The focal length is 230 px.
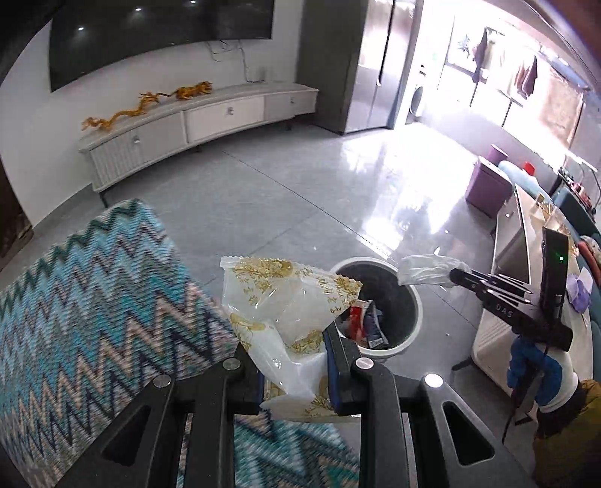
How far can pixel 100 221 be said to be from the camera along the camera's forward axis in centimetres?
26.7

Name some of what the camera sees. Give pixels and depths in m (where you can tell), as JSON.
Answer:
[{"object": "round white trash bin", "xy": [409, 330], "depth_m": 0.454}, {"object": "white low table", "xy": [514, 240]}, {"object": "blue zigzag cushion", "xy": [86, 307]}]

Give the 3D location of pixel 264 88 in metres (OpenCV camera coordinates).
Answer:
(-0.233, -1.256, 1.322)

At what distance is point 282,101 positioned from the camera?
1432 millimetres

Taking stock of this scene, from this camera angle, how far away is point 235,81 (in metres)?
1.290

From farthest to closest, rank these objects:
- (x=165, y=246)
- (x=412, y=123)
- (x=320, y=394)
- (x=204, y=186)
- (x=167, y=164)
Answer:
(x=412, y=123) → (x=167, y=164) → (x=204, y=186) → (x=165, y=246) → (x=320, y=394)

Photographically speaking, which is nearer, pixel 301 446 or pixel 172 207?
pixel 301 446

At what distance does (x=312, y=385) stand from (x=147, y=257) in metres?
0.256

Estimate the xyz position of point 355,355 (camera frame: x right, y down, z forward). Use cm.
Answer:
(2.3, 3.7, 8.5)

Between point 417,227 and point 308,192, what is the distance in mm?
599

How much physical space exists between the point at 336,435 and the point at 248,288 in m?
0.149

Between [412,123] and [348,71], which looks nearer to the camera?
[348,71]

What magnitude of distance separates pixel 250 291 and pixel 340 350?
46 mm

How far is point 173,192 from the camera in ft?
3.505

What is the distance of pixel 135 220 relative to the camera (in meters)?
0.281

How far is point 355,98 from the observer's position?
1.486m

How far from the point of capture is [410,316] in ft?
1.595

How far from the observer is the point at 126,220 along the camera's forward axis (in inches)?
10.95
